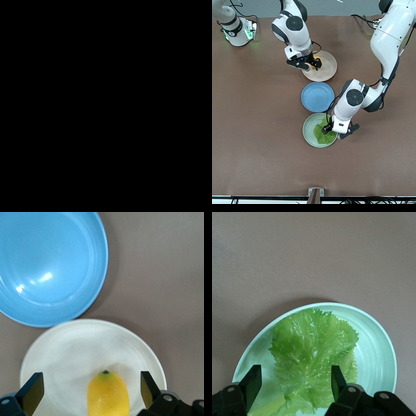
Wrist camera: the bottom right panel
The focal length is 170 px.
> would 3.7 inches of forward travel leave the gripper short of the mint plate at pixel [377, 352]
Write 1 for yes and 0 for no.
0
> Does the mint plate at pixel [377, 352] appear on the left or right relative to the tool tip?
Right.
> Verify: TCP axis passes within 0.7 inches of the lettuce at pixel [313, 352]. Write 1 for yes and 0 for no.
0
